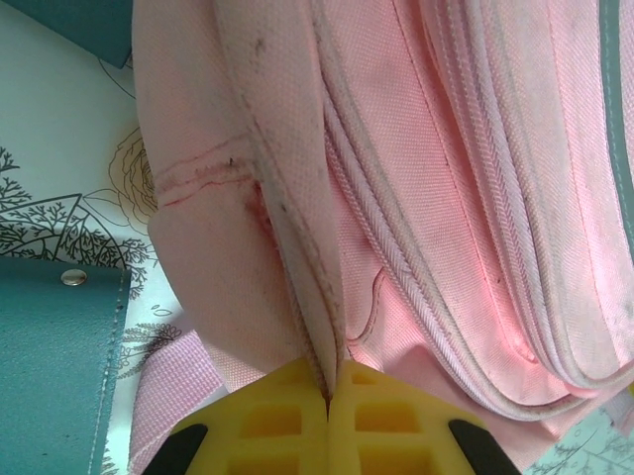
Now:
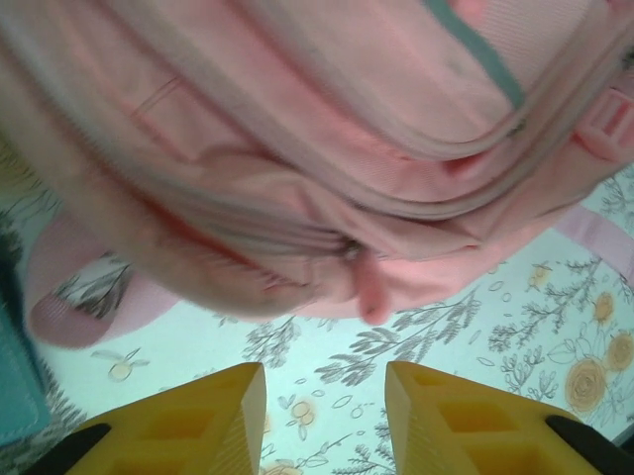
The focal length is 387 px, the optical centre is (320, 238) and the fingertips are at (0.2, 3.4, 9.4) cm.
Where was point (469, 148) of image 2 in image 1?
[602, 384]
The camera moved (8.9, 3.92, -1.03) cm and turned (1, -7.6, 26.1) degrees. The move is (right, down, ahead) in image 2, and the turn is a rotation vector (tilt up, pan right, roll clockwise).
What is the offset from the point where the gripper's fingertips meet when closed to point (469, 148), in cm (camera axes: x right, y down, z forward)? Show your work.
In image 1: (602, 384)
Lens distortion: small
Without the rotation = (602, 384) rotated by (-1, 7.6, -26.1) degrees = (734, 240)
Shift in x = 734 - 469 = 265 px
Pixels from centre = 734 - 320 = 414 px
Depth = (focal length × move right - pixels from centre × move ahead) / shift = (387 × 8.9 - 414 × (-1.03)) / 265 = (3444.3 - (-426.42)) / 265 = 3870.72 / 265 = 14.6 cm
Right of the camera = (x - centre x) × depth / focal length = (469 - 320) × 14.6 / 387 = 5.6 cm
Down from the camera = (y - centre y) × depth / focal length = (148 - 238) × 14.6 / 387 = -3.4 cm
Offset = (right, down, depth) - fingertips = (5.6, -3.4, 14.6) - (0.2, 3.4, 9.4) = (5.4, -6.8, 5.2) cm
Between the fingers? no
